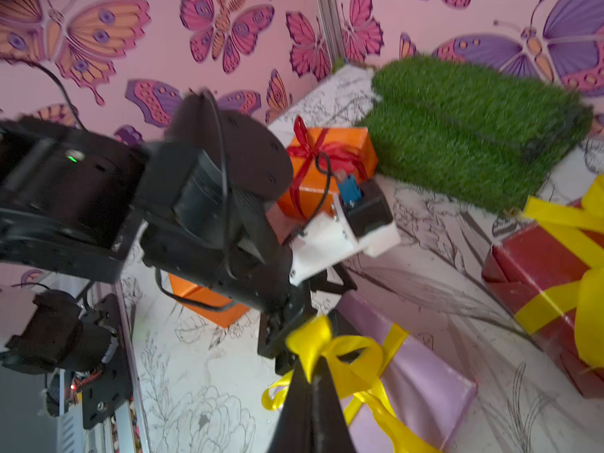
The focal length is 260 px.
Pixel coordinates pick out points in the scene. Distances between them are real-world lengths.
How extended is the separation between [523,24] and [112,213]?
1.867ft

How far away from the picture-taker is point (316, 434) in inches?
2.53

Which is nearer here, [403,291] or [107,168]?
[107,168]

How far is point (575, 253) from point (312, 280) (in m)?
0.24

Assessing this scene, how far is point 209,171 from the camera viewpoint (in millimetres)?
134

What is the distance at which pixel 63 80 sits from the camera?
48.8 centimetres

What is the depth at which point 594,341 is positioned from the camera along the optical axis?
0.20m

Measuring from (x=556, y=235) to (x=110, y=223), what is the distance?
370 millimetres

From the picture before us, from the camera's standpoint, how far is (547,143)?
0.35 m

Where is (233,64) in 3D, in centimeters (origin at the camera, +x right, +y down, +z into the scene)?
(-16.1, -35.9, 63.1)

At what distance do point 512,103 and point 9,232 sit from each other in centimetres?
55.3

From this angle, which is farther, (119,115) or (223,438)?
(119,115)

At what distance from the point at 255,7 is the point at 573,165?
2.165 feet

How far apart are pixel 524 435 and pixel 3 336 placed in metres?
0.55

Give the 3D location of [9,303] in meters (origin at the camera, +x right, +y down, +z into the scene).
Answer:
(-0.342, 0.084, 0.322)

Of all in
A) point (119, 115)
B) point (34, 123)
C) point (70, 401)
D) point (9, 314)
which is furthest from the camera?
point (119, 115)

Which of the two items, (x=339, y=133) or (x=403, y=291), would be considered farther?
(x=339, y=133)

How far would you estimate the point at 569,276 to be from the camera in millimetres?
228

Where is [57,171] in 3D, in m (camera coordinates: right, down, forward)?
(-0.137, -0.029, 0.153)

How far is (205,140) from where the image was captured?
13.3 cm

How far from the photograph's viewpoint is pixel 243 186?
0.440ft

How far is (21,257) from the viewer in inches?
5.97

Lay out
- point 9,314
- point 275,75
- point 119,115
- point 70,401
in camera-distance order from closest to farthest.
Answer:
point 9,314, point 70,401, point 119,115, point 275,75
